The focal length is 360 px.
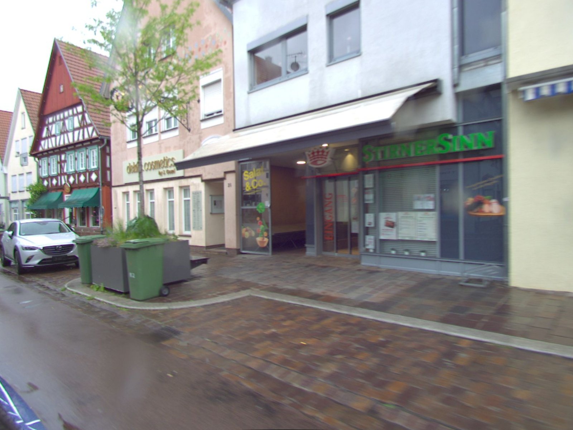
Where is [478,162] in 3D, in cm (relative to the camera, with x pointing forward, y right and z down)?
(680, 367, -96)

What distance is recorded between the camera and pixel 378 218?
835 centimetres

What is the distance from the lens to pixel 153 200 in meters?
15.5

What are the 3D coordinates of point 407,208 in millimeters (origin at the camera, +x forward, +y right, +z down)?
(7947, 2684, -152)

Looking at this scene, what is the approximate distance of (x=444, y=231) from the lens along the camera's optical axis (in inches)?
287

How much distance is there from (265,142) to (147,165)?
388 inches

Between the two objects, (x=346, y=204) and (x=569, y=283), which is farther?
(x=346, y=204)

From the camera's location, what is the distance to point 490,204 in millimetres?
6685

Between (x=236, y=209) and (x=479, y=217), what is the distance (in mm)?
7288

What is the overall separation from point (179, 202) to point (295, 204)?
4583 mm

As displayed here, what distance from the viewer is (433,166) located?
24.9 ft

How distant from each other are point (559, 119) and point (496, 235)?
83.4 inches

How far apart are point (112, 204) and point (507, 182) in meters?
20.8

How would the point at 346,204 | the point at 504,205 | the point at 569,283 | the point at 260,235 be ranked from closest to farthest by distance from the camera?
the point at 569,283 < the point at 504,205 < the point at 346,204 < the point at 260,235

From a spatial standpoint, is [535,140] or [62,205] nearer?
[535,140]

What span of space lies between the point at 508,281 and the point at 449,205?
169 centimetres

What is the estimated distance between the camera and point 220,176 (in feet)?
39.8

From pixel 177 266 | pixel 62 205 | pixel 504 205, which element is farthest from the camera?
pixel 62 205

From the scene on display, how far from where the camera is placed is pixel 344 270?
26.8ft

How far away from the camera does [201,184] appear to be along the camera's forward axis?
1291cm

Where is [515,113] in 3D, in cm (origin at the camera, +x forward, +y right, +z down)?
(607, 389, -168)

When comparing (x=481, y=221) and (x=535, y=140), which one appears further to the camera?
(x=481, y=221)

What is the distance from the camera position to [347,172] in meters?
9.37
